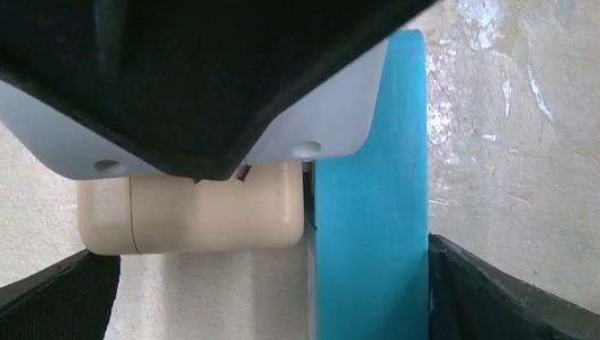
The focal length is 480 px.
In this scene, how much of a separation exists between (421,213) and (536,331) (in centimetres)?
5.2

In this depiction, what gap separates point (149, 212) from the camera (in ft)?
0.382

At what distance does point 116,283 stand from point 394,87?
99mm

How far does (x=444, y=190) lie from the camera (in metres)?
0.182

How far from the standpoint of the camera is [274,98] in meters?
0.062

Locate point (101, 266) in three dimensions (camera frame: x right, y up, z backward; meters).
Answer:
(-0.054, -0.026, -0.133)

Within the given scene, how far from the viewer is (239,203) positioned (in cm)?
11.8

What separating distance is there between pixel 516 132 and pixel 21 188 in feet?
0.603

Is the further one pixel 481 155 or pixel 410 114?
pixel 481 155

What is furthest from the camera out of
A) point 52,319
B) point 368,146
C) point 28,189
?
point 28,189

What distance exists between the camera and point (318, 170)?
0.415ft

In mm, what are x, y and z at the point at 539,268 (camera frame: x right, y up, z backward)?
(91, -37, -184)

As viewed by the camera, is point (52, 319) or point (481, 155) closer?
point (52, 319)

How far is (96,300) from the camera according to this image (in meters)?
0.128

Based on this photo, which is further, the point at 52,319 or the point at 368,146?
the point at 368,146

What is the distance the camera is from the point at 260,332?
0.582ft

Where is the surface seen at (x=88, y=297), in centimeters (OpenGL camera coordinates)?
(-5.4, -3.3, -12.3)

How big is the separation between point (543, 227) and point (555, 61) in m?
0.064

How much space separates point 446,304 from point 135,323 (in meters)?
0.112

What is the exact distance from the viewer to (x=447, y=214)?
0.596ft

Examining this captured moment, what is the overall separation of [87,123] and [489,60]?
157 mm

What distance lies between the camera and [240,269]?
17.7cm

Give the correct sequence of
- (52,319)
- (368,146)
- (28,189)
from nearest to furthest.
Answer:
(52,319)
(368,146)
(28,189)
